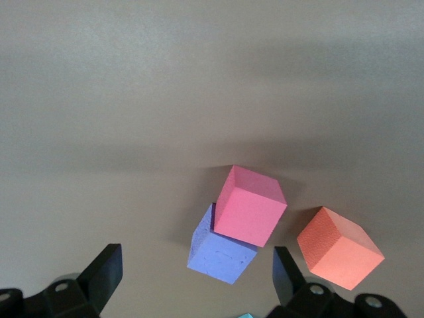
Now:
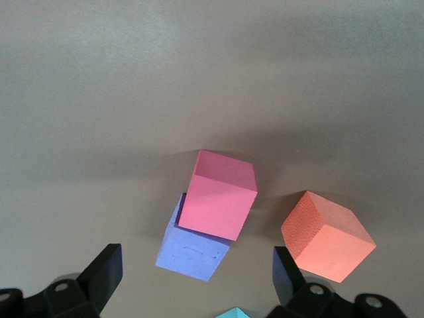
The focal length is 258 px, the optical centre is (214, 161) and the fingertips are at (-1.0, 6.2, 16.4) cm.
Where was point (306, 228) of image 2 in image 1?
[323, 240]
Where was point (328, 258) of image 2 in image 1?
[341, 267]
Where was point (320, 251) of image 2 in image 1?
[335, 260]
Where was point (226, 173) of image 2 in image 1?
[259, 186]
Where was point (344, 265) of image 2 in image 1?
[356, 274]
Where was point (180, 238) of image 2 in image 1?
[214, 242]
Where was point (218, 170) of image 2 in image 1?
[252, 184]
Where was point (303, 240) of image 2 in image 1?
[321, 249]
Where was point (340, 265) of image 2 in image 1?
[352, 274]
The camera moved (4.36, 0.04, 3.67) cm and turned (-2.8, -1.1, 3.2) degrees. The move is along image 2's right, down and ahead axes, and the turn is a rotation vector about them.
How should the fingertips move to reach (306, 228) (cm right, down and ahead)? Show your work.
Same point in image 1: (323, 240)
Lens distortion: small
With the camera's turn undone = (323, 240) rotated by (2.8, 1.1, -3.2) degrees = (331, 221)
Parallax in x = 331 − 306 = 25 px
Pixels from centre = 331 − 214 = 117 px
Depth = (focal length × move right − pixels from centre × move ahead) ÷ parallax = (258 × 4.36 − 117 × 3.67) ÷ 25 = (1124.88 − 429.39) ÷ 25 = 695.49 ÷ 25 = 27.8 cm
Right of the camera = (x − centre x) × depth ÷ focal length = (306 − 214) × 27.8 ÷ 258 = 9.9 cm
Down from the camera = (y − centre y) × depth ÷ focal length = (228 − 161) × 27.8 ÷ 258 = 7.2 cm
From the fingertips = (right, down, depth) − fingertips = (9.9, 7.2, 27.8) − (-1.0, 6.2, 16.4) = (10.9, 1.0, 11.4) cm
If I closed now, would that point be between the fingertips? no
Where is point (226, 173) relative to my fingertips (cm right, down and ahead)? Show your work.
Same point in image 1: (259, 186)
Lens distortion: small
With the camera's turn undone = (259, 186) rotated by (2.8, 1.1, -3.2) degrees = (265, 171)
Parallax in x = 265 − 226 = 39 px
Pixels from centre = 265 − 214 = 51 px
Depth = (focal length × move right − pixels from centre × move ahead) ÷ parallax = (258 × 4.36 − 51 × 3.67) ÷ 39 = (1124.88 − 187.17) ÷ 39 = 937.71 ÷ 39 = 24.0 cm
Right of the camera = (x − centre x) × depth ÷ focal length = (226 − 214) × 24.0 ÷ 258 = 1.1 cm
Down from the camera = (y − centre y) × depth ÷ focal length = (173 − 161) × 24.0 ÷ 258 = 1.1 cm
From the fingertips = (right, down, depth) − fingertips = (1.1, 1.1, 24.0) − (-1.0, 6.2, 16.4) = (2.1, -5.1, 7.6) cm
If I closed now, would that point be between the fingertips? no
